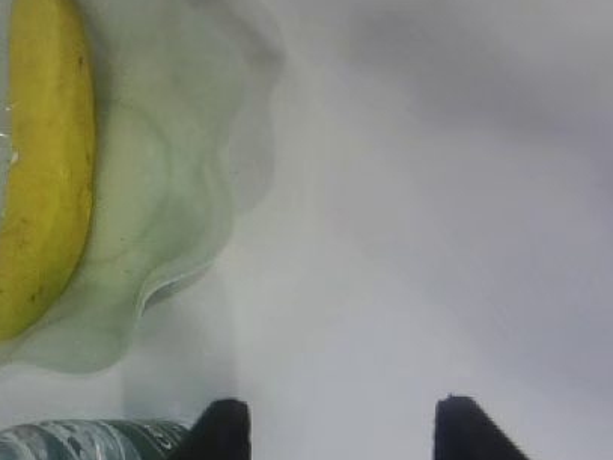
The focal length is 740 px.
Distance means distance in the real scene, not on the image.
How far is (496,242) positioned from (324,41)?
0.136 meters

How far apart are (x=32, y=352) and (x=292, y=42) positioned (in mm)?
197

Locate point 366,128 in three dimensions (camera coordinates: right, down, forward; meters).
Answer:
(0.029, -0.049, 0.363)

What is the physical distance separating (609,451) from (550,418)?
0.083ft

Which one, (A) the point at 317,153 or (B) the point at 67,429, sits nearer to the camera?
(B) the point at 67,429

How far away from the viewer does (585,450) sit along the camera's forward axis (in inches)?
11.82

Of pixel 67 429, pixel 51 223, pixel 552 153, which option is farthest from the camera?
pixel 51 223

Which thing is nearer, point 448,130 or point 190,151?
point 448,130

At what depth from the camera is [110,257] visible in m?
0.386

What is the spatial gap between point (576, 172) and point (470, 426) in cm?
24.8

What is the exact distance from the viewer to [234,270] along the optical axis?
368 millimetres

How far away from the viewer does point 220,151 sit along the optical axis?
0.383m

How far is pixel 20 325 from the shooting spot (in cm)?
34.6

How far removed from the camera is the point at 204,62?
1.206 feet

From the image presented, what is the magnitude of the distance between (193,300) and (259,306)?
0.036 m

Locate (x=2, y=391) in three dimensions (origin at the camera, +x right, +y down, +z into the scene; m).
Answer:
(-0.159, 0.085, 0.393)

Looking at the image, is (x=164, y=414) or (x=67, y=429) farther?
(x=164, y=414)

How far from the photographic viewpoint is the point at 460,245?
1.100 ft

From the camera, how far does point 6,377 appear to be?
15.51 inches

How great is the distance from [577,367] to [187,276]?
190mm

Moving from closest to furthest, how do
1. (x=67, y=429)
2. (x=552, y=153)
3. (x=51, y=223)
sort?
(x=67, y=429) < (x=552, y=153) < (x=51, y=223)

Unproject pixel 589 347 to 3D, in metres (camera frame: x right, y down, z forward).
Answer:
(0.119, 0.049, 0.309)

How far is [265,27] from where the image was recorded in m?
0.393
